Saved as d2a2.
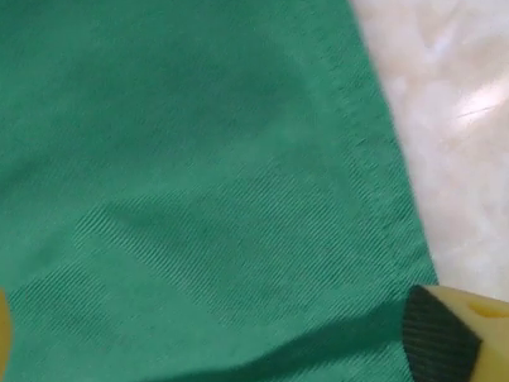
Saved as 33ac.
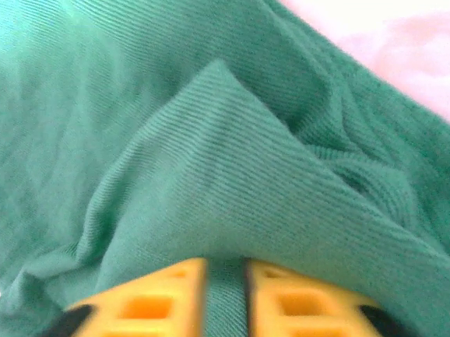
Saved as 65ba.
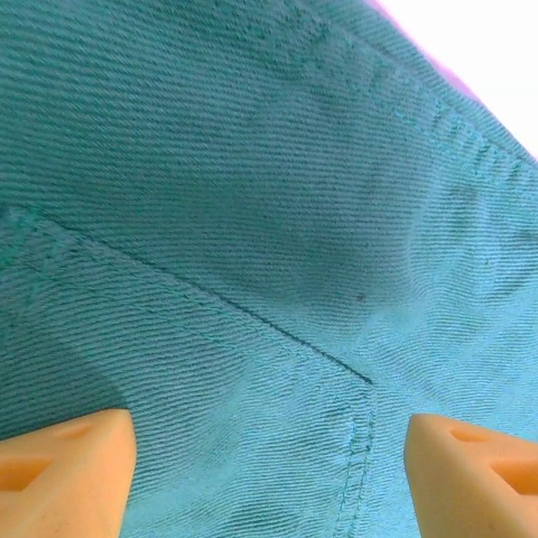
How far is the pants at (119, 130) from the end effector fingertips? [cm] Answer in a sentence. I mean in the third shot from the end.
From the fingertips, the distance to the pants at (119, 130) comes to 9.0 centimetres.
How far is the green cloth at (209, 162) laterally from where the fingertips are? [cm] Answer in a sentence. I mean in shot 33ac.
In the left-right direction, the green cloth at (209, 162) is displaced from the claw by 0.5 centimetres to the left.
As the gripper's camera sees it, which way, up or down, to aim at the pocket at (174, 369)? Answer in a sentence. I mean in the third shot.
Aiming the end effector at the pocket at (174, 369) requires, in the camera image, a move up.
